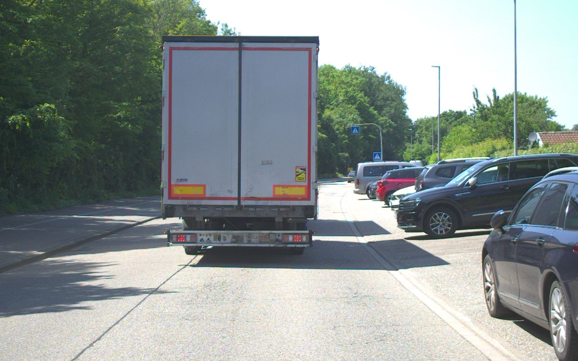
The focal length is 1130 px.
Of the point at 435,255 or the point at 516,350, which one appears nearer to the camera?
the point at 516,350

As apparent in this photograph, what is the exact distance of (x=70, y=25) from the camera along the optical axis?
43084 millimetres

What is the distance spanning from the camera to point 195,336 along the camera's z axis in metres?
10.4

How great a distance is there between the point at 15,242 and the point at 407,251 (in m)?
8.66

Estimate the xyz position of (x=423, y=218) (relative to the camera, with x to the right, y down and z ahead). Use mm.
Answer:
(2933, 824, 24537)

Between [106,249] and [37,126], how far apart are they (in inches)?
618

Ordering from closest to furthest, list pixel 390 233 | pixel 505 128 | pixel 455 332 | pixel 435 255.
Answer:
pixel 455 332, pixel 435 255, pixel 390 233, pixel 505 128

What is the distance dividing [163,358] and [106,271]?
9.04 meters

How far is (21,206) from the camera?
36732 mm

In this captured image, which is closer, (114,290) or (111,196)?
(114,290)

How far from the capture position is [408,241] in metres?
24.6

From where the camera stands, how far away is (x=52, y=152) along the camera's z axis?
38.7m

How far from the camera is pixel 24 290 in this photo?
15.6m

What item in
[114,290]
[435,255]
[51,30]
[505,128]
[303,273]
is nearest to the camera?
[114,290]

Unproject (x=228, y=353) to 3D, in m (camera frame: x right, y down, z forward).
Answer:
(-0.51, 1.45, 9.51)

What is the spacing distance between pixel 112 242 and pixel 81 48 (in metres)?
25.1

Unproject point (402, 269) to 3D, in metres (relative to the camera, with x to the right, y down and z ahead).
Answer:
(1.83, 1.43, 18.22)

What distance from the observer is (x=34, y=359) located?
9186 mm

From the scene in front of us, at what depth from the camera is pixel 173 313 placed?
12208 mm

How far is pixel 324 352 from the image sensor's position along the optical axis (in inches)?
376

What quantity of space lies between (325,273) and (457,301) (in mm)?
4034

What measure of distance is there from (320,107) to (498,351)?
871cm
